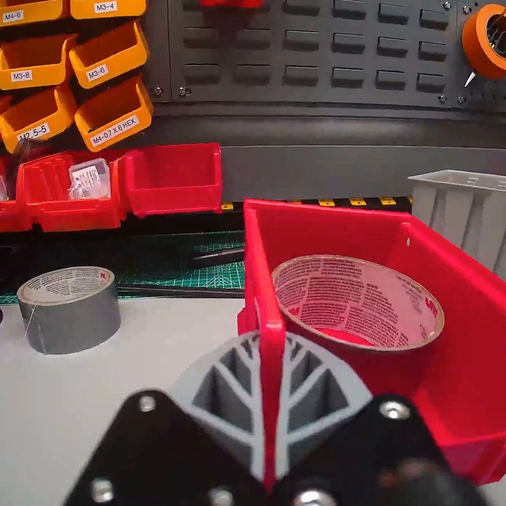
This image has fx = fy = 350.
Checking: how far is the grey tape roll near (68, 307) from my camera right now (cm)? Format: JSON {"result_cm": 28.1}
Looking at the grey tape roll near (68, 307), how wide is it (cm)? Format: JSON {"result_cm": 8.1}
